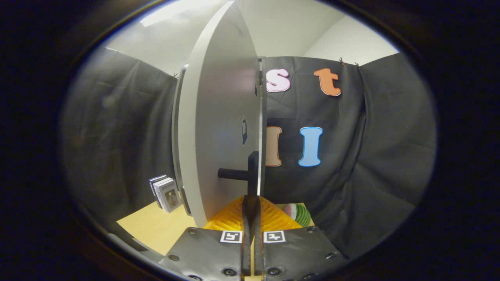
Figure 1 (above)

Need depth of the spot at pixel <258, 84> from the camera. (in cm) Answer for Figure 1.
approximately 36.6 cm
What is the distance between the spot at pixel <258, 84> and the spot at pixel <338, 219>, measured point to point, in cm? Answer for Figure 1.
approximately 129.5 cm
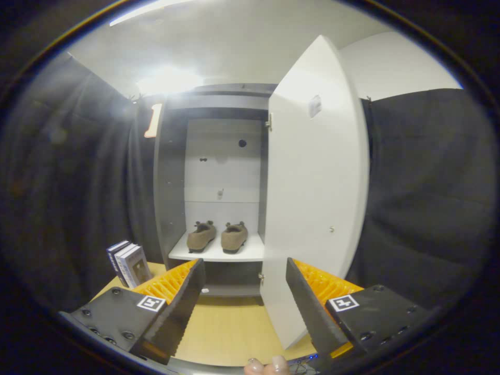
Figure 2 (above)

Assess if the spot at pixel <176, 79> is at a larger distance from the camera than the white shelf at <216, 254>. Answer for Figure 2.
yep
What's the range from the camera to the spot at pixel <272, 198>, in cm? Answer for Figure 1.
approximately 90.3 cm
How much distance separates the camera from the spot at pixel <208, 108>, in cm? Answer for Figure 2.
approximately 49.3 cm
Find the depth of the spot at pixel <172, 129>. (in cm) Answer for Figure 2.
approximately 55.5 cm
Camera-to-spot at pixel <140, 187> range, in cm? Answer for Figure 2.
approximately 95.7 cm
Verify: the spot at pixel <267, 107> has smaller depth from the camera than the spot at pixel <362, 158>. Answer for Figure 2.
nope
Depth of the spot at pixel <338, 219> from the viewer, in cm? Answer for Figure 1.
approximately 76.6 cm
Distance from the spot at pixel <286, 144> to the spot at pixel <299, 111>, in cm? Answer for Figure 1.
approximately 26.9 cm
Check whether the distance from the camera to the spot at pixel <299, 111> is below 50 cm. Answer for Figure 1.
nope
